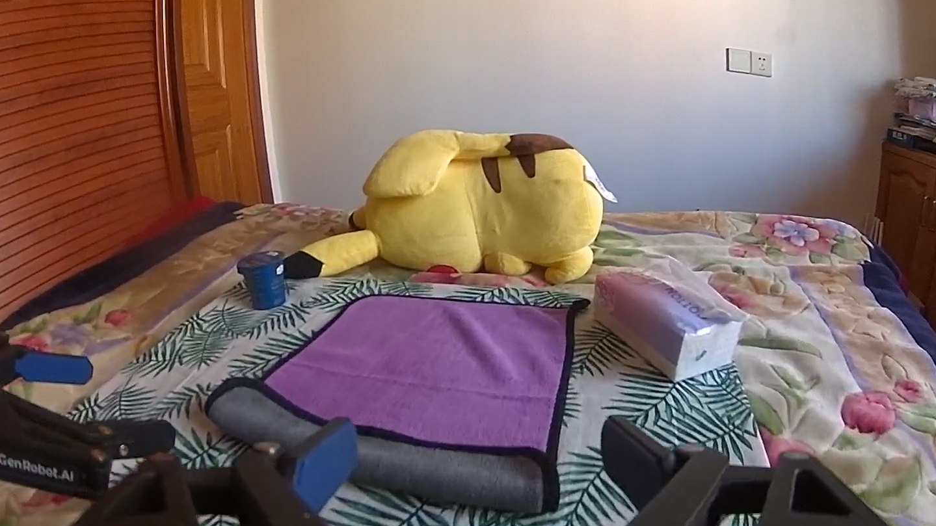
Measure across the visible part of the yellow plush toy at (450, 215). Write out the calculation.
Real size ~ 21.5 cm
Opposite edges: (449, 265), (452, 131)
Size in pixels = sqrt((452 - 449)**2 + (265 - 131)**2) = 134 px
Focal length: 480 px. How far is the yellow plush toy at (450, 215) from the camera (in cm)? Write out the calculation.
Distance from the camera = focal length * real size / size in pixels = 480 * 21.5 / 134 = 77.0 cm
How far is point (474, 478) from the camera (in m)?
0.315
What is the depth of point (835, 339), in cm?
51.1
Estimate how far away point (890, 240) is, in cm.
123.6
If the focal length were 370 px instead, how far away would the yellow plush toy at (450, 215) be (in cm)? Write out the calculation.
Distance from the camera = focal length * real size / size in pixels = 370 * 21.5 / 134 = 59.4 cm
